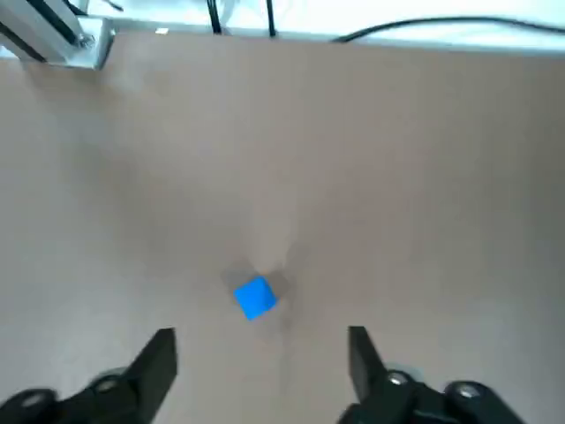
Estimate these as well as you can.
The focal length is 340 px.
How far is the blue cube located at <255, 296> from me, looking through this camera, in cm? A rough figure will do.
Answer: 22 centimeters
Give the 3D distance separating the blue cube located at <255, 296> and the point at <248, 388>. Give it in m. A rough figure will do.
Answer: 0.06 meters
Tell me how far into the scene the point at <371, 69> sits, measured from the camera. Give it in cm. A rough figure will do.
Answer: 26 centimeters
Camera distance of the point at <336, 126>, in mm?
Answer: 251 millimeters
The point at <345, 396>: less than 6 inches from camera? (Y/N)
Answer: N
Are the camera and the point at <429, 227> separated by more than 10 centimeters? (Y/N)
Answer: Y
